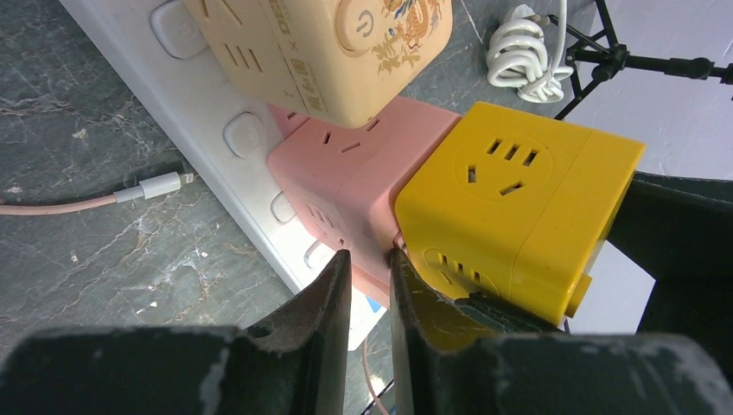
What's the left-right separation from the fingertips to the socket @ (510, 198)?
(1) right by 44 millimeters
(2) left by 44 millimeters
(1)
